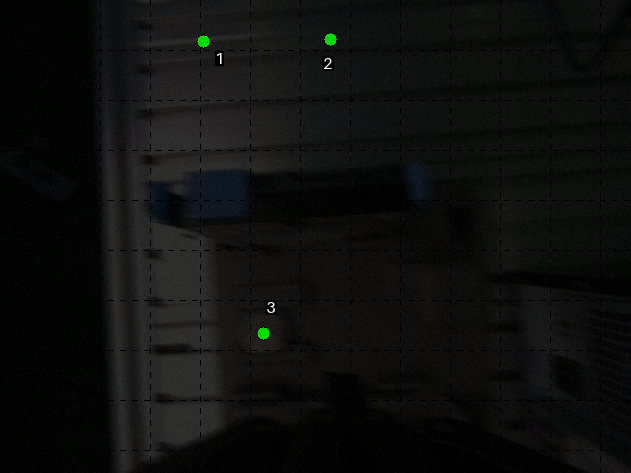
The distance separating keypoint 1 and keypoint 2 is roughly 4 inches.
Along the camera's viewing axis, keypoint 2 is 13 inches out.
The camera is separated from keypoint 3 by 12 inches.
